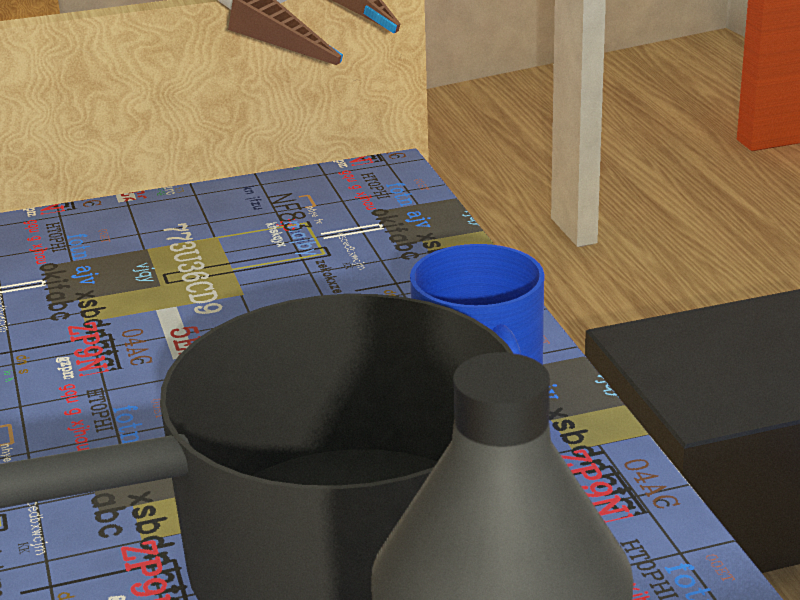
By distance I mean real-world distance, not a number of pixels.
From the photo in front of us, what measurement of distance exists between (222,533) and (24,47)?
0.602m

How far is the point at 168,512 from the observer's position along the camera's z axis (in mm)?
936

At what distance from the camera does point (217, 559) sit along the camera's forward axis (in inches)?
32.13

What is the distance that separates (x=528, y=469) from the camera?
0.477 metres

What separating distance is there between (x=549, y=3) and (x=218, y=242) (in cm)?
273.1

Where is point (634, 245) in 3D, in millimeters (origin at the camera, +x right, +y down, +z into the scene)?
(464, -108, 3026)

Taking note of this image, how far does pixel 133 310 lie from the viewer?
3.800 feet

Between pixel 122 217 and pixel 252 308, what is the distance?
20.6 centimetres

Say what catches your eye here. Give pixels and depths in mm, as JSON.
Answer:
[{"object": "pot", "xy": [293, 425], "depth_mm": 963}]

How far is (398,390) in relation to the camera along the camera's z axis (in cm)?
95.5

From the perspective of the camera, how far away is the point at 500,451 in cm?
47.2

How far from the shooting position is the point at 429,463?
965mm

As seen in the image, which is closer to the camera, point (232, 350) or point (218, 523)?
point (218, 523)

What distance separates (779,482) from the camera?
6.787 feet

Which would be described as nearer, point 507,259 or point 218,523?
point 218,523

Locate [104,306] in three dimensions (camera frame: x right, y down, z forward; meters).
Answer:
(-0.225, 0.005, 1.165)

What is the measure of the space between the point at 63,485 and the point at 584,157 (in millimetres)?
2258

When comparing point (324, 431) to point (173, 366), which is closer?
point (173, 366)
